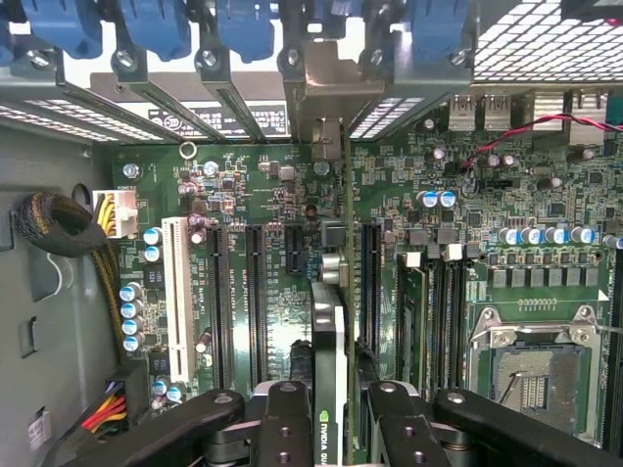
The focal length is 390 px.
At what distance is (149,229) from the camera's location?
0.655ft

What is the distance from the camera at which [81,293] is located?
185 millimetres

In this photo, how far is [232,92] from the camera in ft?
0.35

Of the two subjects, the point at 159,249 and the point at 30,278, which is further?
the point at 159,249

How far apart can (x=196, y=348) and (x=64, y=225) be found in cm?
8.8

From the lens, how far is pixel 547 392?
219mm

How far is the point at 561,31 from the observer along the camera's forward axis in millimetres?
116

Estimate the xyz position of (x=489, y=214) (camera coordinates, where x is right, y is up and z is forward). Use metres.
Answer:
(0.097, 0.010, 0.210)

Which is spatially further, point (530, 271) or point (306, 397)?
point (530, 271)

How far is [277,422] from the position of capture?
3.44 inches

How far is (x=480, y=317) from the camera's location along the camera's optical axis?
8.42 inches

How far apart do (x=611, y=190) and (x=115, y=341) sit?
28.7 centimetres

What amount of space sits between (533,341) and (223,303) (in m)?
0.17

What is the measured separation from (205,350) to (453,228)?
147 mm

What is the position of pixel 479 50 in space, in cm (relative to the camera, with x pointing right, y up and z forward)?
(5.7, 6.3, 13.1)

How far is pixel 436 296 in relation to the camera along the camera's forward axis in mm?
210

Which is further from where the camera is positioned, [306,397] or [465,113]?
[465,113]
